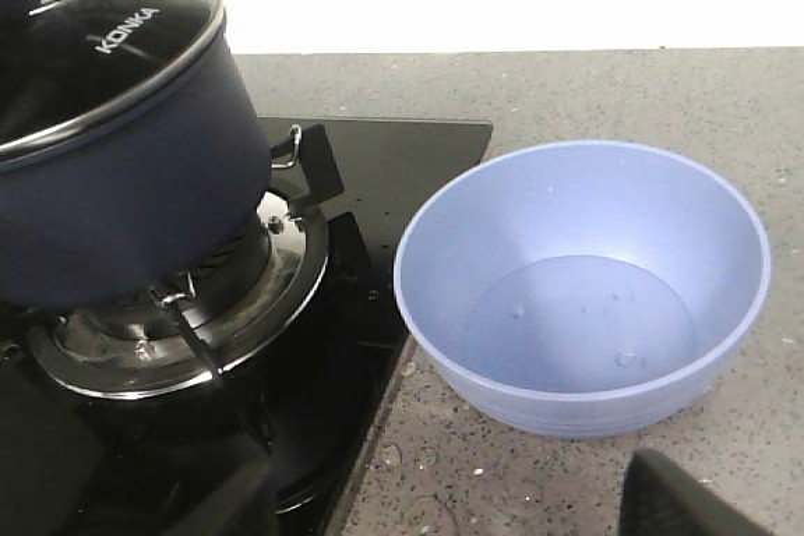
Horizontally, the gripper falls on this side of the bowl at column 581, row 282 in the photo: left
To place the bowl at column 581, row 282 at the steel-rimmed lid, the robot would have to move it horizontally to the left in the image.
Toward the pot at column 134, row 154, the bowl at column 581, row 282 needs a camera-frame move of 188 mm to the left, 45 mm up and 77 mm back.
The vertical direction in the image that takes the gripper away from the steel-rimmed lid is down.
